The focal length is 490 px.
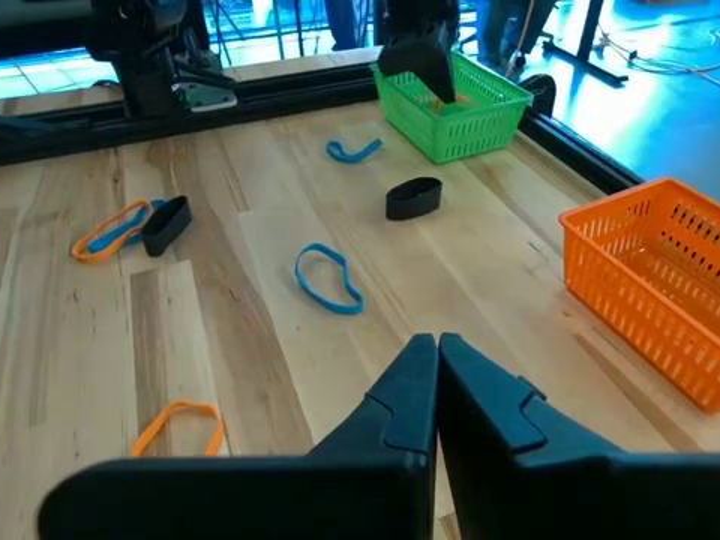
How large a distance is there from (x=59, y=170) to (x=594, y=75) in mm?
3093

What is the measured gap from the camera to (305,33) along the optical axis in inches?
120.82

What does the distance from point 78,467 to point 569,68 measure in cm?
333.7

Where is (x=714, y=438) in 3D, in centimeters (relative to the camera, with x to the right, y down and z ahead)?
(19.7, 9.4, 25.4)

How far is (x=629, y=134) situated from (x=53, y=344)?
2578 millimetres

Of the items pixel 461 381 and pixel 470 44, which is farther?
pixel 470 44

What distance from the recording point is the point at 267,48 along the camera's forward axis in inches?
122.31

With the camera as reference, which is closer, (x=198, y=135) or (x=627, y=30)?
(x=198, y=135)

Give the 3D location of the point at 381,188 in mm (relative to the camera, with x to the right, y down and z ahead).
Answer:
(21, -76, 452)

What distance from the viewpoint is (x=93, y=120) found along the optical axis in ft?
1.793

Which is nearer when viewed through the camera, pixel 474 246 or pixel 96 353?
pixel 96 353

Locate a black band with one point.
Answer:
(416, 195)

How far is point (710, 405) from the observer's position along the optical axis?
0.259 meters

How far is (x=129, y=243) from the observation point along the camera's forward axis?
0.404 meters

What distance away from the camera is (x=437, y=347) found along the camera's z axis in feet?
0.308

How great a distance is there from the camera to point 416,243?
1.279 feet

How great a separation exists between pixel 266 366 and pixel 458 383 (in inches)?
9.56

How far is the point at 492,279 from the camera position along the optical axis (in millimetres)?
355
